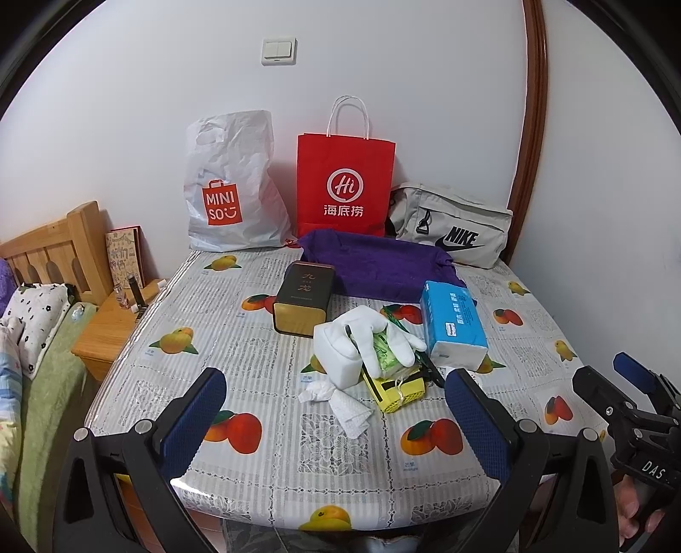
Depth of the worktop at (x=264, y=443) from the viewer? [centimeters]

25.5 cm

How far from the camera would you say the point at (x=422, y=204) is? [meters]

0.603 m

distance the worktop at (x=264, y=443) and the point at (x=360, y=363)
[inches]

5.9 in

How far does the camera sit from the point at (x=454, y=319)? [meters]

0.367 m

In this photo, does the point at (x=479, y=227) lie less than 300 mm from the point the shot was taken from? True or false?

False

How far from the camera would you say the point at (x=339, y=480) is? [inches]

9.0 in

